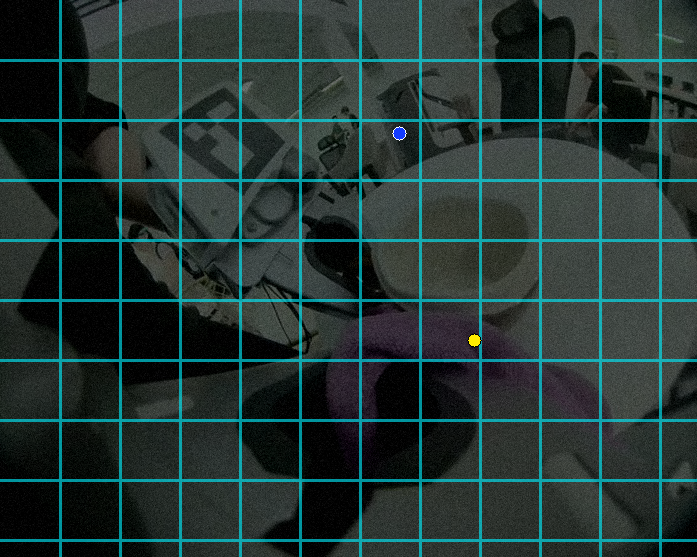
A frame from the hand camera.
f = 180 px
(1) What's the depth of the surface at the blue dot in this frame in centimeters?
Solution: 174.4
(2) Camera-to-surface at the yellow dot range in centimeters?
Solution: 6.2
